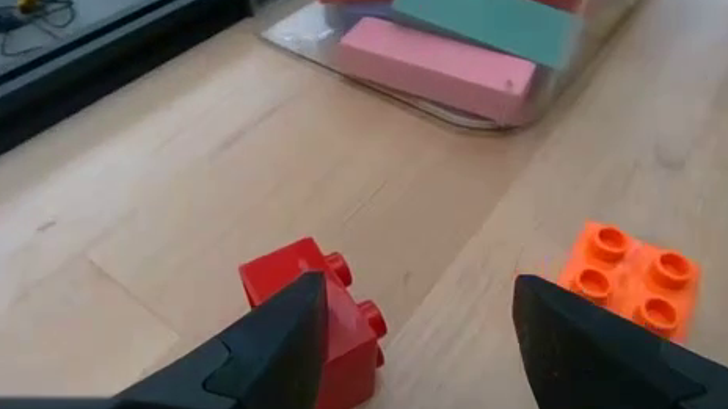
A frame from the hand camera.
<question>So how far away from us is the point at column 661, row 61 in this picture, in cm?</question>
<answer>22.4cm</answer>
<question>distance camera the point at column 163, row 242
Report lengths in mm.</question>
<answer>162mm</answer>
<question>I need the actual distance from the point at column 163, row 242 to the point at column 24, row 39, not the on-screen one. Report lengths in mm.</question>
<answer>2226mm</answer>
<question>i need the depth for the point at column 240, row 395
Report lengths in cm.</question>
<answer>6.0cm</answer>
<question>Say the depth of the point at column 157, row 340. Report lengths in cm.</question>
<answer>13.9cm</answer>
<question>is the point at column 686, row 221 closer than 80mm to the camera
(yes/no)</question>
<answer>no</answer>
